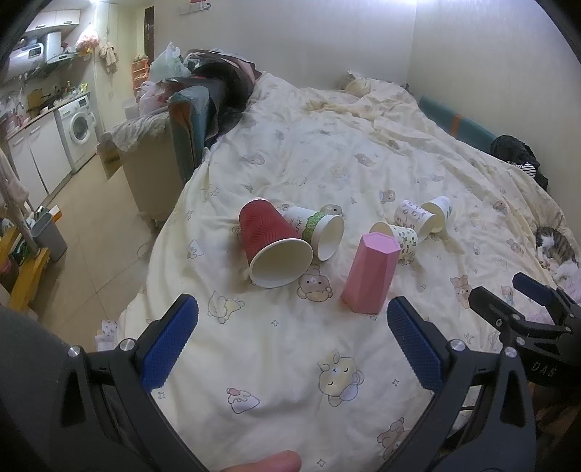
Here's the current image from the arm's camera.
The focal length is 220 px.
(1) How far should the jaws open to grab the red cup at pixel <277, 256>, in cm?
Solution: 7.2 centimeters, roughly.
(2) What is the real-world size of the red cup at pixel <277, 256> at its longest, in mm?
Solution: Best guess, 123 millimeters.
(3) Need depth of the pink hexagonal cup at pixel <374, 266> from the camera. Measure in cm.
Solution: Roughly 24.7 centimeters from the viewpoint.
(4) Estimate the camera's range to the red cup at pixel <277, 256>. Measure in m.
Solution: 0.275 meters, roughly.
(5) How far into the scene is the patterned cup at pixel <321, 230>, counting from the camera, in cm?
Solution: It's roughly 30.4 centimeters from the lens.
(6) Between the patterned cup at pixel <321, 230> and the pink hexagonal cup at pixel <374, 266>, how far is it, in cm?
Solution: Just about 9.0 centimeters.
